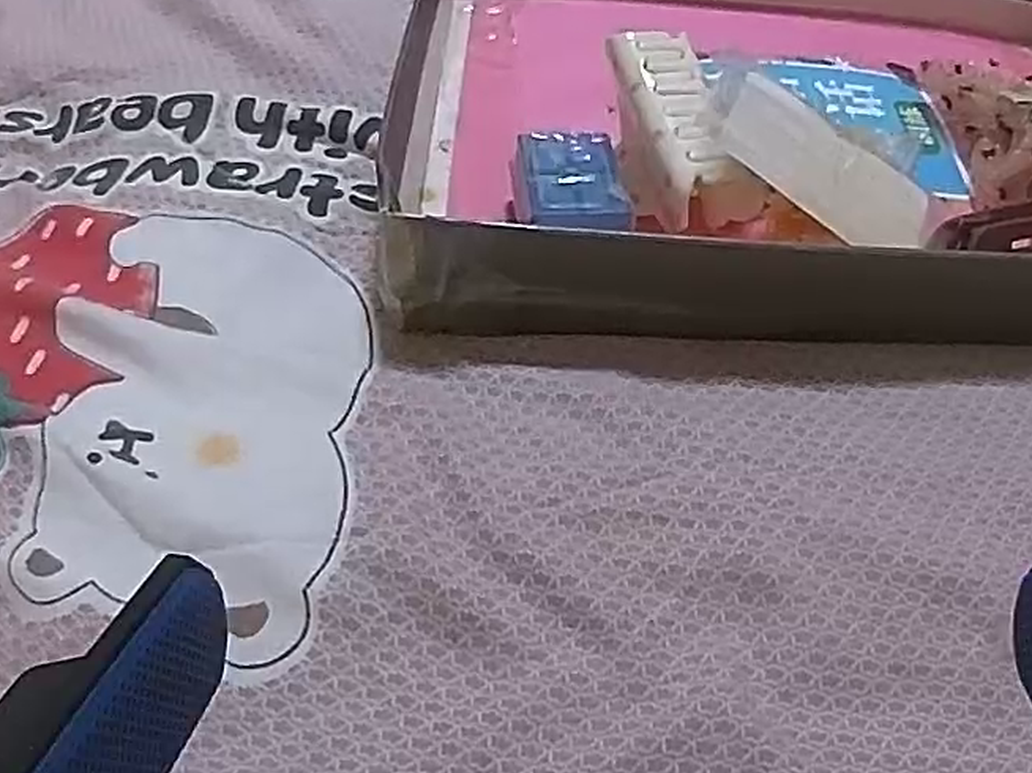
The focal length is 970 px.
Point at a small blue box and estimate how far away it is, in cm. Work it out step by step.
Pixel: (567, 183)
Endpoints: (513, 182), (620, 182)
Span in the image = 620 − 513 = 107 px
True span ≈ 3.1 cm
Depth = focal length × true span ÷ span in the image = 970 × 3.1 ÷ 107 = 28.1 cm
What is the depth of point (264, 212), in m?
0.291
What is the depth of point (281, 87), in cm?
33.5
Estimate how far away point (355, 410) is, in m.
0.234
